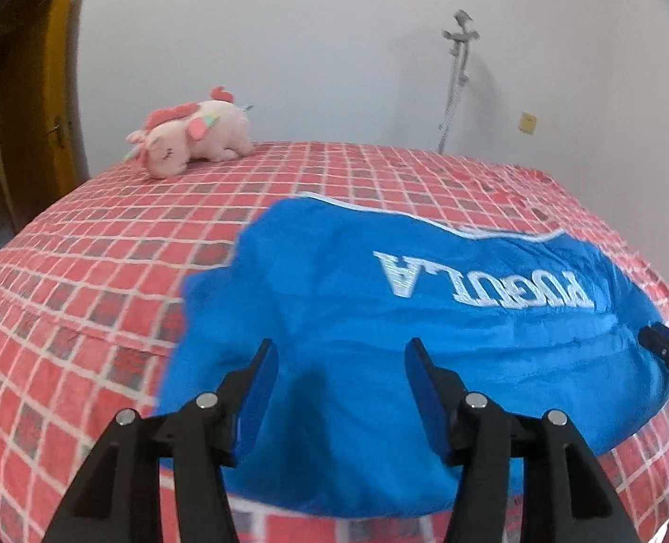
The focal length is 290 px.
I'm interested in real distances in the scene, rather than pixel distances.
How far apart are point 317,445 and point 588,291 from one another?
0.971 ft

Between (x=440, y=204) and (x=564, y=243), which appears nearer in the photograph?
(x=564, y=243)

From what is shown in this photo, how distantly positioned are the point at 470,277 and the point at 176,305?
0.257m

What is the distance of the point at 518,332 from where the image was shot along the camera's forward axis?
0.555 ft

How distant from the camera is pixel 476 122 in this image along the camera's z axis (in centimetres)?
104.3

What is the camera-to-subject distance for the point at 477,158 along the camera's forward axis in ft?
3.745

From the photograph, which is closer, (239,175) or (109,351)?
(109,351)

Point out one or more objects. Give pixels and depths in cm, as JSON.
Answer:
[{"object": "bed", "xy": [104, 258], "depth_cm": 28.2}, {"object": "blue garment", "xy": [387, 334], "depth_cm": 16.6}, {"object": "pink plush toy", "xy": [189, 136], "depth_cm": 50.1}]

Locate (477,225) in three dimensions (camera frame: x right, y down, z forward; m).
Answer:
(0.223, -0.072, 0.410)

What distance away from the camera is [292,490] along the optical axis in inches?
3.94

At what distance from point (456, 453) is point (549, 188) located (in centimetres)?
94.2

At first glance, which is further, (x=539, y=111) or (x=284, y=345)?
(x=539, y=111)

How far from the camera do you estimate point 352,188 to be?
19.00 inches

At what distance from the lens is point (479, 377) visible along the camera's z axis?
14.4cm

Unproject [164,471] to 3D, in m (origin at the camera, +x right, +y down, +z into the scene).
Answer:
(-0.105, 0.120, 0.121)

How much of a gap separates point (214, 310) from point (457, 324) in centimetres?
15.3

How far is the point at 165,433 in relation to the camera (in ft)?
0.206

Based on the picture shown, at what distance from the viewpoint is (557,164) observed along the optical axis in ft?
3.597
